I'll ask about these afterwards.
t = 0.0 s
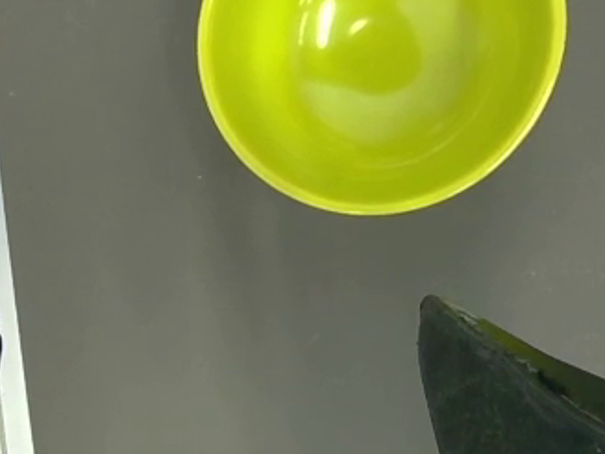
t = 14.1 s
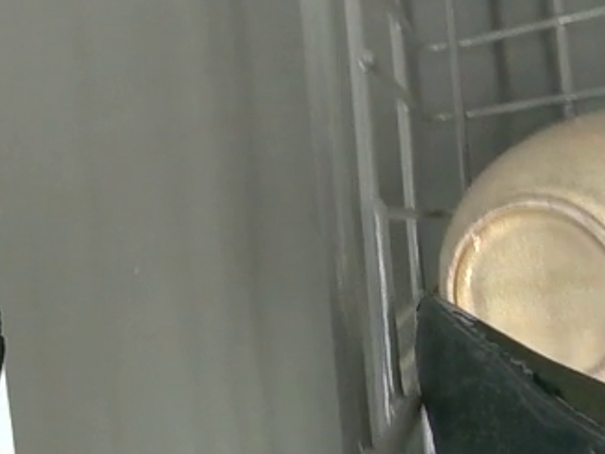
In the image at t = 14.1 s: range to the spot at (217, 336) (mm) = 366
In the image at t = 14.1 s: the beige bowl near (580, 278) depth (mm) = 229
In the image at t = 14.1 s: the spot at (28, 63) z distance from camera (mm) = 401
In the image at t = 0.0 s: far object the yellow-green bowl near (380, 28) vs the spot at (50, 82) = spot at (50, 82)
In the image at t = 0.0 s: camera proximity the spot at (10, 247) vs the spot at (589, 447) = spot at (589, 447)
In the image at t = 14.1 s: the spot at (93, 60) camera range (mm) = 388
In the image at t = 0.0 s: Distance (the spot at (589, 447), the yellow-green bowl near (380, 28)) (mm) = 197
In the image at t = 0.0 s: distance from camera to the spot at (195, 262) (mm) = 303
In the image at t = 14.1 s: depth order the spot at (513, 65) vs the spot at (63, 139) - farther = spot at (63, 139)
